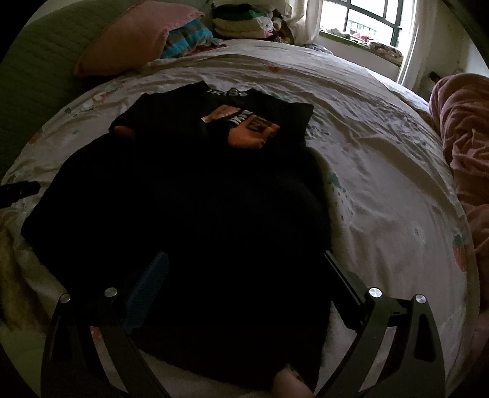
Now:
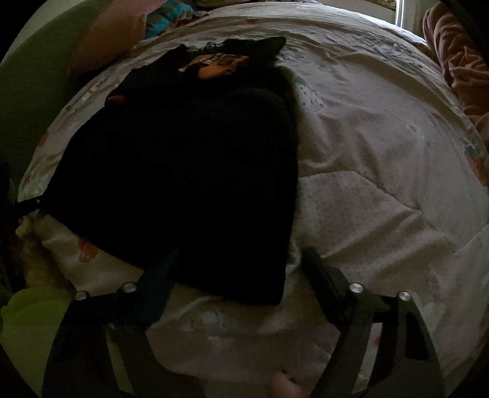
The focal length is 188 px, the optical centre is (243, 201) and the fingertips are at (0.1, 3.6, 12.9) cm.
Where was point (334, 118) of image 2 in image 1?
[363, 234]
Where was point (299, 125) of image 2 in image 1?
[335, 242]
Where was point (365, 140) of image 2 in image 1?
[382, 256]
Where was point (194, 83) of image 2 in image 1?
[219, 144]
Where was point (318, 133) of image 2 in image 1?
[350, 251]
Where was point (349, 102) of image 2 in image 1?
[373, 208]
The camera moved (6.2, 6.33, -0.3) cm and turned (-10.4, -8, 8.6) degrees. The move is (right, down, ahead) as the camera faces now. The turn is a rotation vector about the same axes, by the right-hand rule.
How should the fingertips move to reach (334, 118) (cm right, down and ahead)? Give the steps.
Same point in image 1: (363, 234)
Lens distortion: too large to triangulate
Depth ≈ 15.7 cm
Right of the camera ≈ 9.1 cm
Down from the camera ≈ -8.2 cm
From the fingertips = (right, down, depth) − fingertips = (9.1, -8.2, 15.7) − (0.1, 3.6, 12.9) = (9.0, -11.8, 2.8) cm
If I closed now, would that point be between the fingertips? no
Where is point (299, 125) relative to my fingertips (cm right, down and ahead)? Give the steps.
Same point in image 1: (335, 242)
Lens distortion: too large to triangulate
Depth ≈ 15.7 cm
Right of the camera ≈ 5.2 cm
Down from the camera ≈ -6.9 cm
From the fingertips = (right, down, depth) − fingertips = (5.2, -6.9, 15.7) − (0.1, 3.6, 12.9) = (5.1, -10.5, 2.8) cm
If I closed now, would that point be between the fingertips? no
